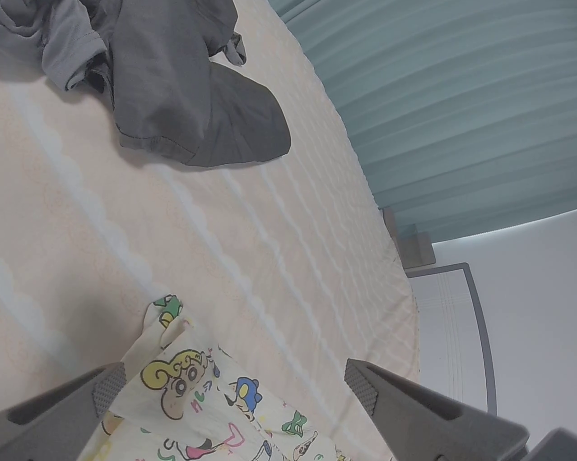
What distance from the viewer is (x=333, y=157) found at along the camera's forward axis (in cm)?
72.2

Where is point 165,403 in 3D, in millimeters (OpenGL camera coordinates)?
(-62, -93, -93)

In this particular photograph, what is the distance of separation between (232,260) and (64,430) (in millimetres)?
200

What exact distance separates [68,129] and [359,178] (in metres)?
1.042

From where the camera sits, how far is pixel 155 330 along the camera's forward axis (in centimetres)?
12.7

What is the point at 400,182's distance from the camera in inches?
60.16

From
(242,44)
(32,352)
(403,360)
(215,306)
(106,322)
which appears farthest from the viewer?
(403,360)

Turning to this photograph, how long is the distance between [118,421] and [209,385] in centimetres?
7.1

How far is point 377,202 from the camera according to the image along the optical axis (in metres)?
1.685

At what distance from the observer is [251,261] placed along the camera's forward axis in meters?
0.254

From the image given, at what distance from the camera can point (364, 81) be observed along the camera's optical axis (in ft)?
4.082

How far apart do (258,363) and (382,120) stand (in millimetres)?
1505

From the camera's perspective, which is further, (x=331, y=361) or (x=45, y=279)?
(x=331, y=361)

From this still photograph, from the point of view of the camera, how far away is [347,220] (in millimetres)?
658

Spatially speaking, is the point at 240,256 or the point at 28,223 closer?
the point at 28,223

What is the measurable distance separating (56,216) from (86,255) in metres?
0.033

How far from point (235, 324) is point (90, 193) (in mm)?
170

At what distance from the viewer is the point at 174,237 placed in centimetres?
18.0

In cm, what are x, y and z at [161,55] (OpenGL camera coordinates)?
(-8.1, 12.7, -12.8)

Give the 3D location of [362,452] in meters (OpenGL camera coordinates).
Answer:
(0.223, -0.545, -0.441)

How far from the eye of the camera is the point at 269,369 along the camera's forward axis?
0.768 ft

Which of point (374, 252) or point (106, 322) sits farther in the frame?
point (374, 252)

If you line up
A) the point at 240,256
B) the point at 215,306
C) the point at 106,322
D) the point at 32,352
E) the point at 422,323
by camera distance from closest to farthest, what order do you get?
the point at 32,352, the point at 106,322, the point at 215,306, the point at 240,256, the point at 422,323
